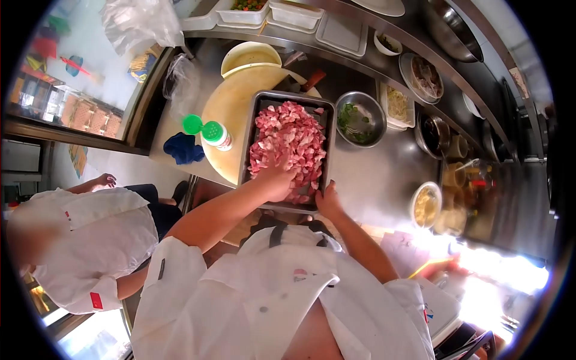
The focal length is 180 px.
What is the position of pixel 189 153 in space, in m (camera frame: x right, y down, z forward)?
(-0.373, -0.073, 0.678)

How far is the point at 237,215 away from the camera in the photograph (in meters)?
0.402

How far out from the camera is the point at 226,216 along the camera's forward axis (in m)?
0.390

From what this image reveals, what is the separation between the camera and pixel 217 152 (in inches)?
24.58

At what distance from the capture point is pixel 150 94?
0.590m

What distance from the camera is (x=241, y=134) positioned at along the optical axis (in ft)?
2.085

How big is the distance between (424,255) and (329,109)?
2484 millimetres

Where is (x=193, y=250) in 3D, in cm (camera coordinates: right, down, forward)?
(-17.1, 15.3, 30.4)

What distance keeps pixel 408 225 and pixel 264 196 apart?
0.817m

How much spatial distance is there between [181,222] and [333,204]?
424 millimetres

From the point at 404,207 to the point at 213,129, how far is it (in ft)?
2.901

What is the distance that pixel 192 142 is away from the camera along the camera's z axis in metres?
0.682

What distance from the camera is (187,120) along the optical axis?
430 millimetres

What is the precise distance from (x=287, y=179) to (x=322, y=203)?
6.13 inches

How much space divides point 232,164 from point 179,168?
0.273 metres

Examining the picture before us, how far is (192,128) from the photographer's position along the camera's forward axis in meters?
0.448

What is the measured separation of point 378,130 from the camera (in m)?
0.667

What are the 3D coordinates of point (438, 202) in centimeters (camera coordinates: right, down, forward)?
(78.6, 15.5, 66.4)
